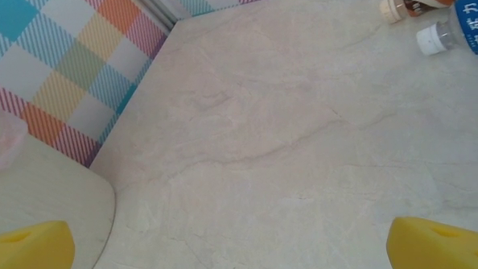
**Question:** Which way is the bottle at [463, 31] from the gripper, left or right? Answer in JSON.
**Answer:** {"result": "right"}

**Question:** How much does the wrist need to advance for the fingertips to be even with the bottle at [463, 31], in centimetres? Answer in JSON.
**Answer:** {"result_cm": 24.0}

